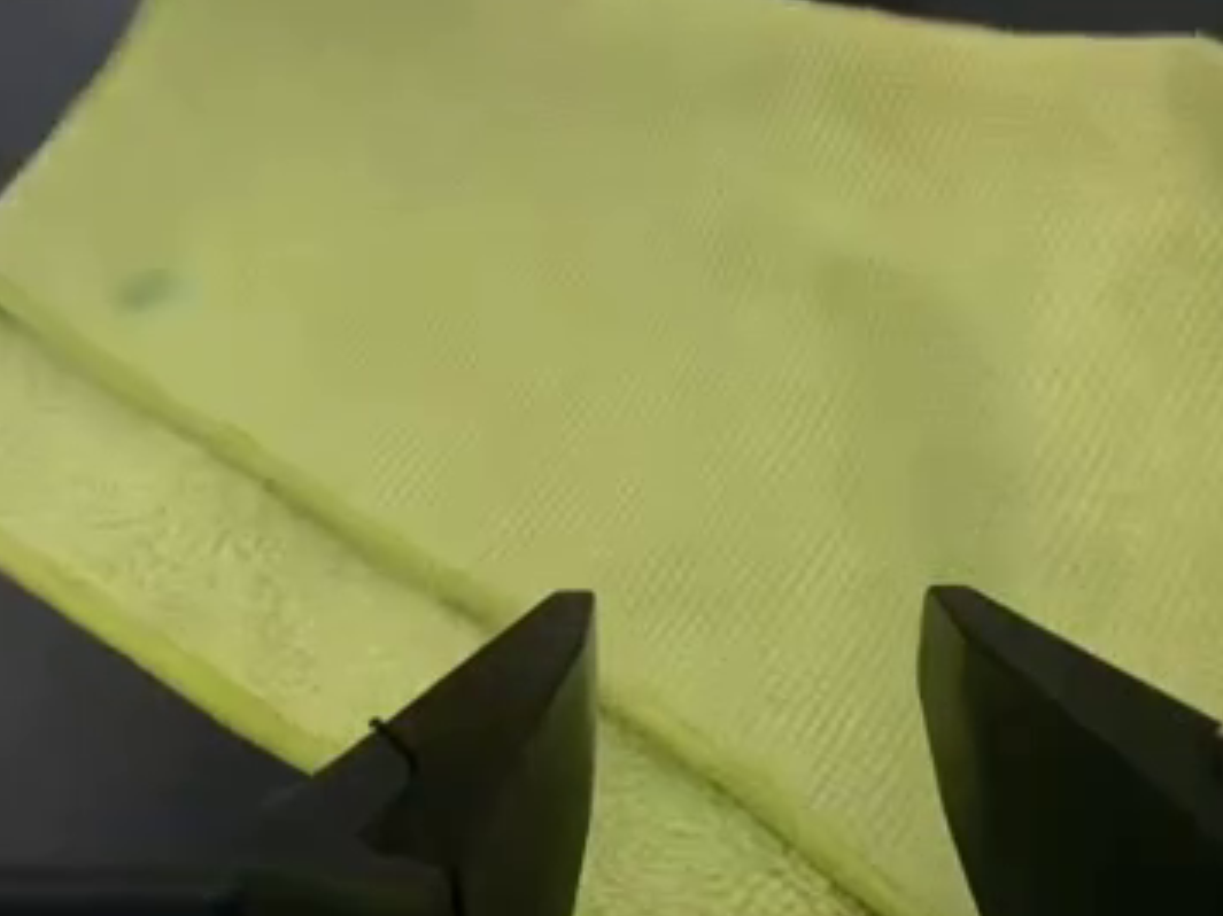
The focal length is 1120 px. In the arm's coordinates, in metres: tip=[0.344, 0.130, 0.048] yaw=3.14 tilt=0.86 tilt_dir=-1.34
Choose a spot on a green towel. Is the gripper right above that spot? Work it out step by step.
Green towel: pixel (532, 266)
Going straight down, the gripper lands at: (818, 735)
Error right in the picture ≈ -0.044 m
Error up in the picture ≈ 0.083 m
Picture right, in the arm's axes = (cos(yaw), sin(yaw)) = (cos(3.14), sin(3.14)) = (-1.000, 0.002)
Picture up, in the arm's axes = (-sin(yaw), cos(yaw)) = (-0.002, -1.000)
Move = error right × picture right + error up × picture up = -0.044 × (-1.000, 0.002) + 0.083 × (-0.002, -1.000) = (0.044, -0.083) m
New position = tip + move = (0.344, 0.130) + (0.044, -0.083) = (0.388, 0.047) m
Length of the move = √(0.044² + (-0.083)²) = 0.094 m
Lined up (within 0.02 m)? 0.094 ≥ 0.02, so no
